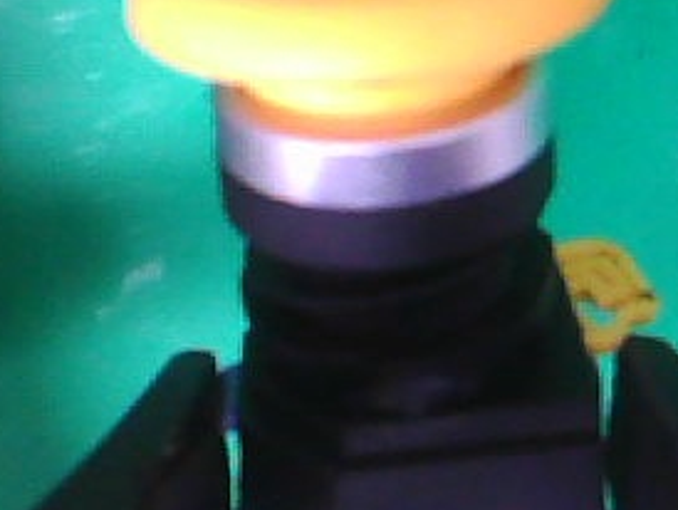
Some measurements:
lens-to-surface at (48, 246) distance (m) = 0.18
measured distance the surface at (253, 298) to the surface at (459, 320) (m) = 0.02
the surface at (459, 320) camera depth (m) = 0.10
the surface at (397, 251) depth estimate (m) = 0.10
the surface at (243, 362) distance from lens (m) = 0.11
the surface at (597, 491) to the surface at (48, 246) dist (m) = 0.09
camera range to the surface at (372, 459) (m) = 0.11
